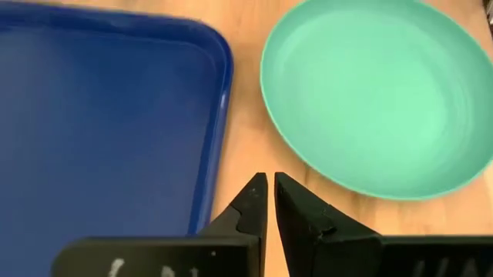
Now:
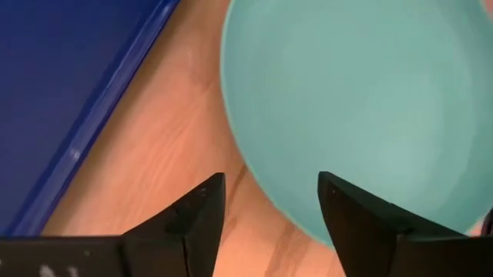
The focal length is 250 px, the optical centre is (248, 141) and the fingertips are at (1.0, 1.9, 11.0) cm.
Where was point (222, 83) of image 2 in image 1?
[272, 118]
